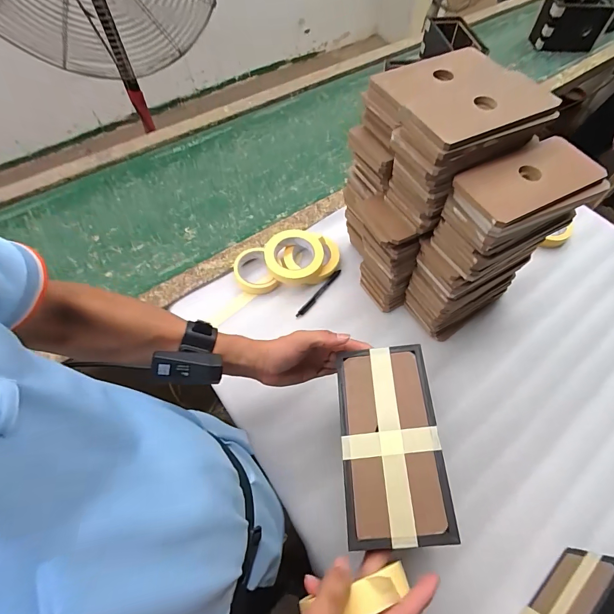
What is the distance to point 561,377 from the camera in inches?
21.38

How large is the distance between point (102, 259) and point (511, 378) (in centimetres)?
81.8

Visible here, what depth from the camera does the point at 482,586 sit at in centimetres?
43.8

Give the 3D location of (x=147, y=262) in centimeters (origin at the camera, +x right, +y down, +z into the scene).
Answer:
(-32.0, -9.3, 72.1)

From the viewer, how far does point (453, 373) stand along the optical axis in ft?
1.845

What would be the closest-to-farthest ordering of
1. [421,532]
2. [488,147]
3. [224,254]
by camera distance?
[421,532], [488,147], [224,254]

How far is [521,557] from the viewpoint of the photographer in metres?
0.441

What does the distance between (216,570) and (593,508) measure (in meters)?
0.534

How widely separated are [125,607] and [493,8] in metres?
1.874

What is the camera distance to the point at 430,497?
1.126 ft

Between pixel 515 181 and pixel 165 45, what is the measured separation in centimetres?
131.1

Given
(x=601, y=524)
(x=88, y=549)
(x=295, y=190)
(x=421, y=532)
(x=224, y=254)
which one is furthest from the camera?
(x=295, y=190)

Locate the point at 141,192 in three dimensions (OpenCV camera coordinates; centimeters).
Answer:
(-37.9, -26.8, 82.0)

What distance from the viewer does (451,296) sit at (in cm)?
49.0

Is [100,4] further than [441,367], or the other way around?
[100,4]

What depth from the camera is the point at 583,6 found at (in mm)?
933

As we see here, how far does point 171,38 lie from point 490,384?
4.623 feet

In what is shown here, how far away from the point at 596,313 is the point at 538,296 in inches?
4.36

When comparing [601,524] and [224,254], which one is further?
[224,254]

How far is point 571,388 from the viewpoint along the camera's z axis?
0.533 meters

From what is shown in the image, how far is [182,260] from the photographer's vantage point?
72.1cm

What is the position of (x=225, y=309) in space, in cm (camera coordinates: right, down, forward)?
(-15.2, 0.5, 66.5)

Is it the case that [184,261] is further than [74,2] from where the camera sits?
No
